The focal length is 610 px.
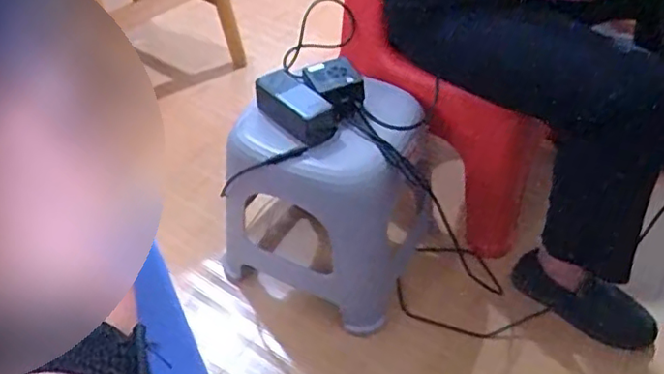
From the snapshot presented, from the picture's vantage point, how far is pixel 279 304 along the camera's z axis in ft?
3.45

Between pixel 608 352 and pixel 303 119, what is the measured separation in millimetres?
613

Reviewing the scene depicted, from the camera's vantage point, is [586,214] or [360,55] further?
[586,214]

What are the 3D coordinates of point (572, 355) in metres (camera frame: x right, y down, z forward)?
(0.383, 0.268, 0.969)

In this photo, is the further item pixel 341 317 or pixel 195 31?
pixel 195 31

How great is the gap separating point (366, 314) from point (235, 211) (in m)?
0.27

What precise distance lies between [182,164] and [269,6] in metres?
0.57

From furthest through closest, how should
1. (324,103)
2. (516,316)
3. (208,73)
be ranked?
(208,73), (516,316), (324,103)

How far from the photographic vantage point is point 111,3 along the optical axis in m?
1.71

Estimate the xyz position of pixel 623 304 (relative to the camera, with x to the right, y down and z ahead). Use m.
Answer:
(0.464, 0.187, 0.968)

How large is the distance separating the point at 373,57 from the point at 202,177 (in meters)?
0.47

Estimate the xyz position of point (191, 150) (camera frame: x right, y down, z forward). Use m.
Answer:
(-0.310, -0.080, 1.340)

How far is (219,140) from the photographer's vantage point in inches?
53.53

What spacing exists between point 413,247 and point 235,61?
705 mm

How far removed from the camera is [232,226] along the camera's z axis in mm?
994

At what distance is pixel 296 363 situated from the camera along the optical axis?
3.156 feet

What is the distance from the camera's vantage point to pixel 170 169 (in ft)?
4.30

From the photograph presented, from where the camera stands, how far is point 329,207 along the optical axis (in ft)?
2.89

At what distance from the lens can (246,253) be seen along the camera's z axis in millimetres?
1004

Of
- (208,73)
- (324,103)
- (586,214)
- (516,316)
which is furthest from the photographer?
(208,73)

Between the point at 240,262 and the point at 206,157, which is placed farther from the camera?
the point at 206,157

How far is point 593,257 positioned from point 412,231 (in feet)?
1.61

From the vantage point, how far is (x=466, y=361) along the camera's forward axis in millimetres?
973
